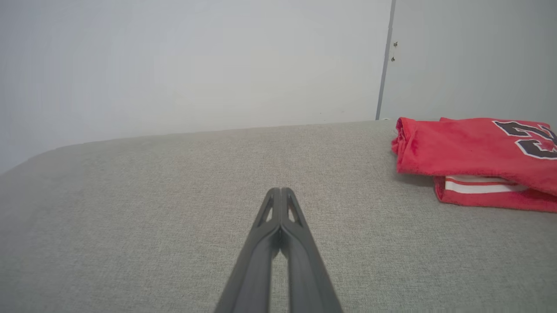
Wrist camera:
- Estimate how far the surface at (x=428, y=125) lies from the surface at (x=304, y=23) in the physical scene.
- About 0.417 m apart.
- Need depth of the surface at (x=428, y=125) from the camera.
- That's 0.301 m.
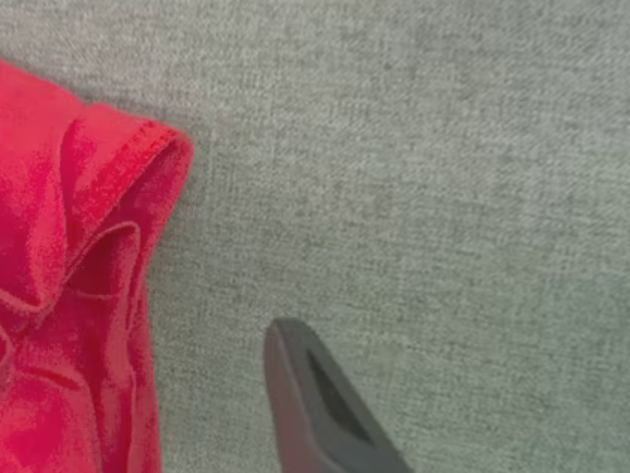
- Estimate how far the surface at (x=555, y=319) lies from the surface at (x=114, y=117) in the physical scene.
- About 0.090 m apart.
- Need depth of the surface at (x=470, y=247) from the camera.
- That's 0.152 m.
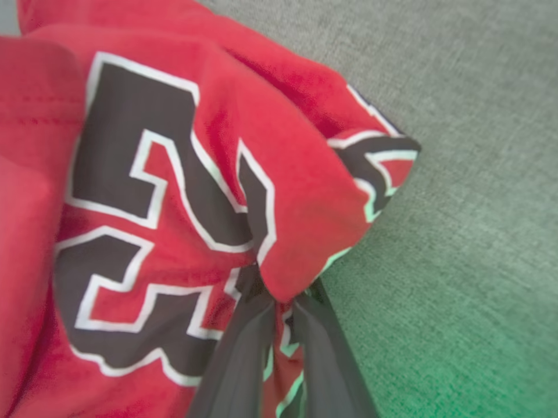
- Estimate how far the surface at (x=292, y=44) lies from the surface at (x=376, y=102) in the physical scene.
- About 0.035 m apart.
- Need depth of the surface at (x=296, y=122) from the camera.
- That's 0.066 m.
